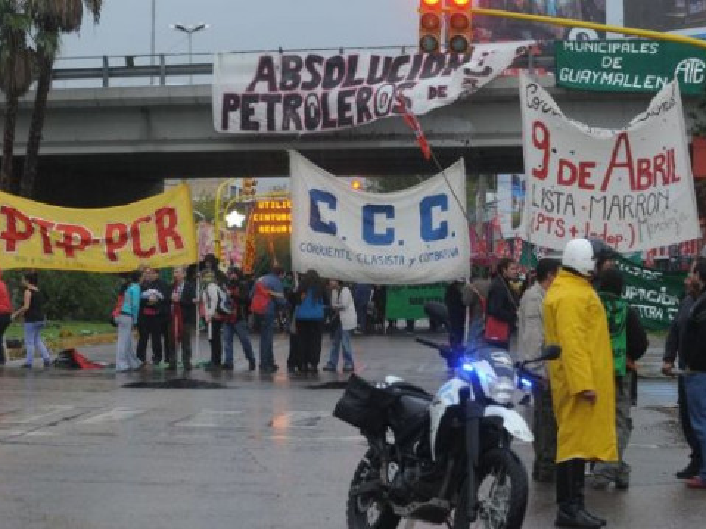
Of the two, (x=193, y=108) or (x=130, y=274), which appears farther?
(x=193, y=108)

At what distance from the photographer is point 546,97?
14712mm

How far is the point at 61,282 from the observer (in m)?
36.0

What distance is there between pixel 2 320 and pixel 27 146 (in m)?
15.8

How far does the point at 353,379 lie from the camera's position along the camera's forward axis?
7600 mm

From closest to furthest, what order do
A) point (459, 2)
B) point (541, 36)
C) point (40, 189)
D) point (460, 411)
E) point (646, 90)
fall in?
point (460, 411) < point (459, 2) < point (646, 90) < point (40, 189) < point (541, 36)

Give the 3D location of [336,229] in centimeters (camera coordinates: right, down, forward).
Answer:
(-21, -47, 1734)

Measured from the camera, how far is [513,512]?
687 cm

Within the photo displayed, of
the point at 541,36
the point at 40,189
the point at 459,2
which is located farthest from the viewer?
the point at 541,36

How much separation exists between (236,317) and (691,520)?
1276cm

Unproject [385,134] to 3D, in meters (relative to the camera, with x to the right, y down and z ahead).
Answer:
(0.87, -3.46, 35.19)

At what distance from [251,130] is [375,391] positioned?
2759 centimetres

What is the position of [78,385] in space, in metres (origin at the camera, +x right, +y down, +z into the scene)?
(-3.72, 1.64, 17.76)

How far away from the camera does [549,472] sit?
960 centimetres

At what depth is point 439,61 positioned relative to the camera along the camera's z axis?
3306 centimetres

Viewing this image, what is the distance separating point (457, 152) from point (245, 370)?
17.6 meters

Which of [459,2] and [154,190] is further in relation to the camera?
[154,190]

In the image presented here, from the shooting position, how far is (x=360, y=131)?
1379 inches

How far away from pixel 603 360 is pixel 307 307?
12051 millimetres

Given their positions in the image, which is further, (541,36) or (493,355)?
(541,36)

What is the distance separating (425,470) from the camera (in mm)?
7270

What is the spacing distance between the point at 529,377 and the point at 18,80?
1120 inches

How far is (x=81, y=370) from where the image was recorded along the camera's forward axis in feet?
68.0
